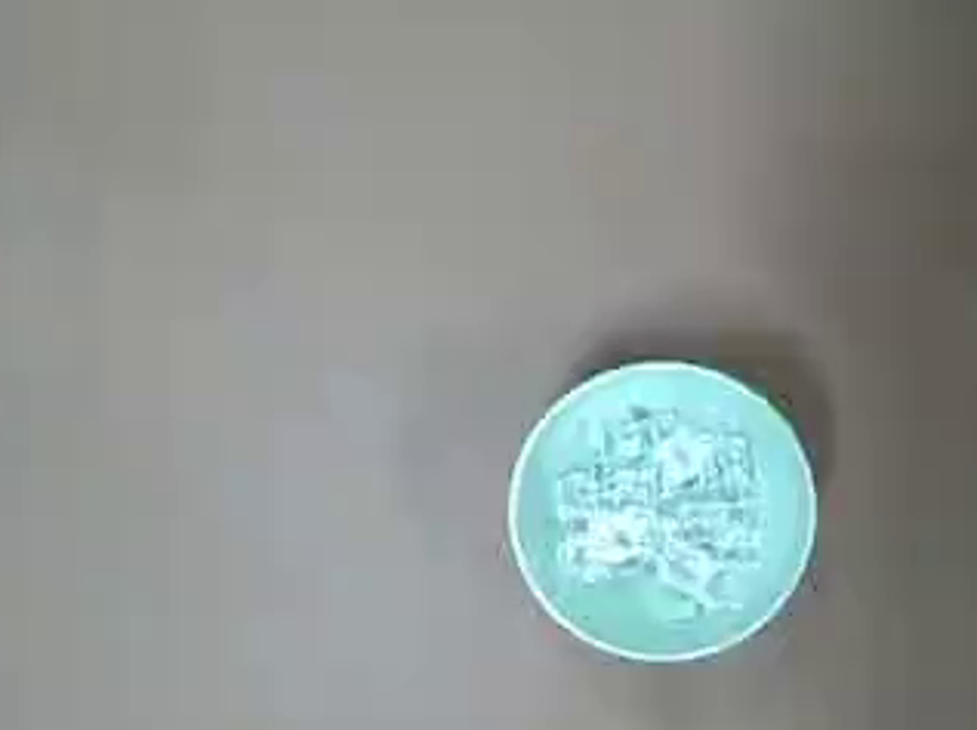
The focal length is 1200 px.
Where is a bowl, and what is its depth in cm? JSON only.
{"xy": [661, 506], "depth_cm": 56.4}
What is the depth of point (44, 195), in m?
0.573
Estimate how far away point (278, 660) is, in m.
0.597
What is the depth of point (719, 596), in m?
0.562
